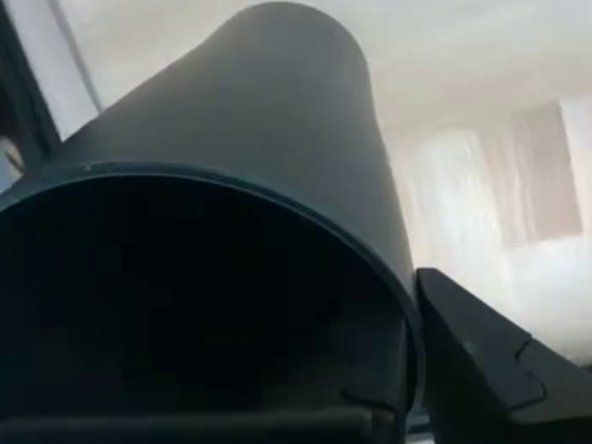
From where this photo was taken, how far away is the black cup located at [190, 257]?
Answer:
I'd estimate 156 mm.
what is distance of the spot at [242, 148] to the camera
Answer:
Roughly 85 mm.
Is the spot at [282, 141] at a shallower depth than the spot at [261, 316]? (Y/N)
Answer:
Y
Quick one: depth of the spot at [70, 231]?
Answer:
About 124 mm from the camera.
Which is farther from the spot the photo was taken from, the spot at [214, 361] or the spot at [549, 134]?
Answer:
Looks like the spot at [549, 134].
How far apart, point to point, are the black cup located at [190, 257] and the spot at [282, 141]?
Answer:
Close to 73 mm.
Does the spot at [297, 125] fall at a range of less than 79 mm from the camera? (Y/N)
Answer:
N
